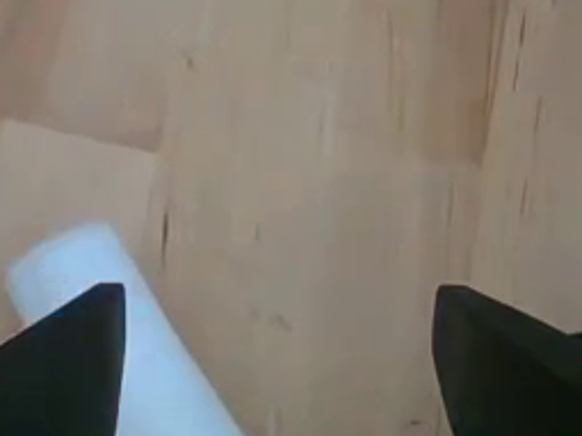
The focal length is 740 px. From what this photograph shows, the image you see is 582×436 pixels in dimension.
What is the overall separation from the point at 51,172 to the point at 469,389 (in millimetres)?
124

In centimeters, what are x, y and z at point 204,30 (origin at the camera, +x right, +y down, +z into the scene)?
(-2.4, -5.2, 20.1)

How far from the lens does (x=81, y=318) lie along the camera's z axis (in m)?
0.09

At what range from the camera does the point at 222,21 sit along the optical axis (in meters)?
0.20

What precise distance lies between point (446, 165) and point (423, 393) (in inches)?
2.54

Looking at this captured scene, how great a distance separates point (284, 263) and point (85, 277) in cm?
5.3

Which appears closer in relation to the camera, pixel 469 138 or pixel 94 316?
pixel 94 316

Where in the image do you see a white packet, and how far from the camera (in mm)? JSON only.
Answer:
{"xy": [142, 396], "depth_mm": 169}

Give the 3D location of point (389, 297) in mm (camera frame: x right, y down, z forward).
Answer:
(26, 21, 205)

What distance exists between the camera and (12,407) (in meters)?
0.07

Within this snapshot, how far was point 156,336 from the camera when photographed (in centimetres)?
17.4

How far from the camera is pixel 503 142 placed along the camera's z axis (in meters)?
0.23

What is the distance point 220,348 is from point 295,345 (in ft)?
0.07

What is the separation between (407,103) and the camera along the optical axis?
0.714 ft

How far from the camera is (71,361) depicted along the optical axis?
80 millimetres

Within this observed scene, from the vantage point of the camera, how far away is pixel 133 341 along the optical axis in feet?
0.56

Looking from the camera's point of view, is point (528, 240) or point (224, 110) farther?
point (528, 240)

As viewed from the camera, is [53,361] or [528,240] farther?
[528,240]
